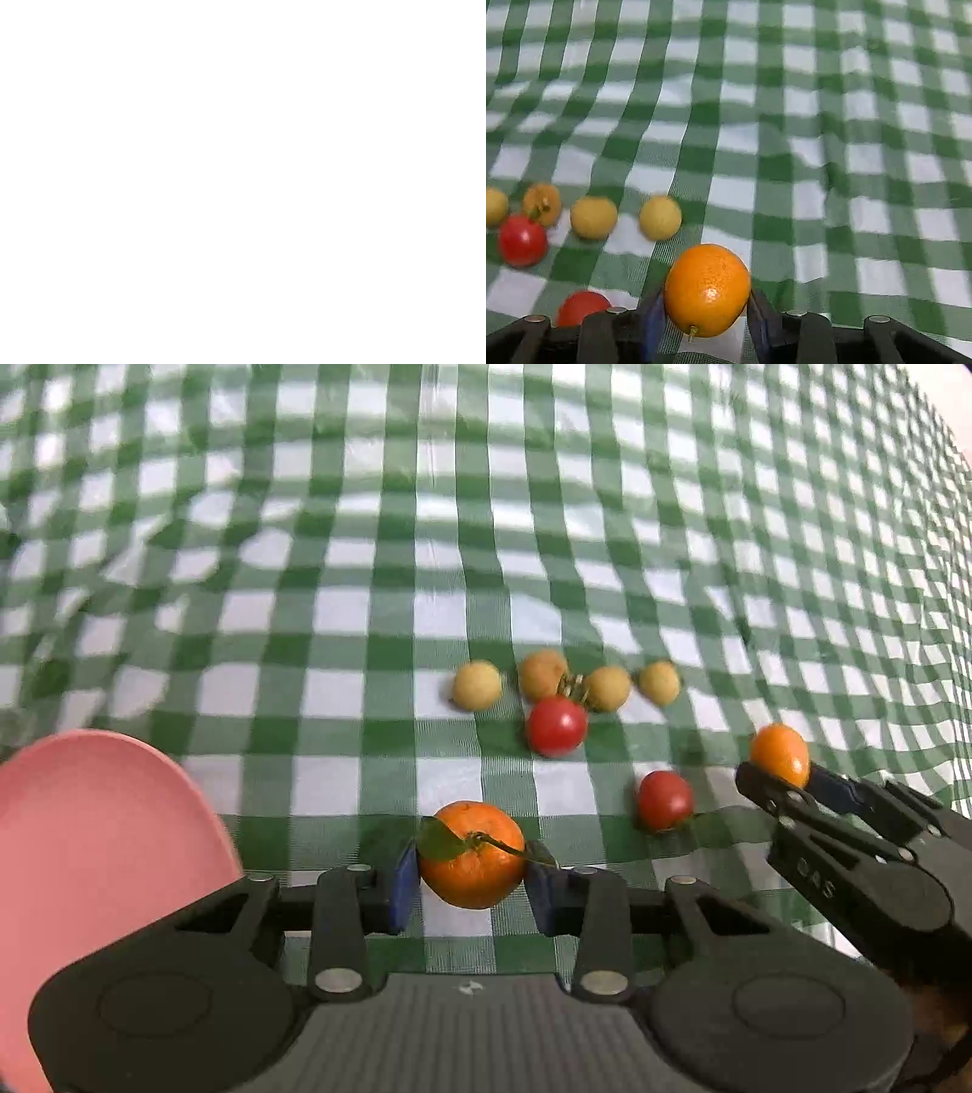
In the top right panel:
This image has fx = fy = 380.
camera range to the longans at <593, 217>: 216 mm.
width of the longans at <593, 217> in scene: 30 mm.
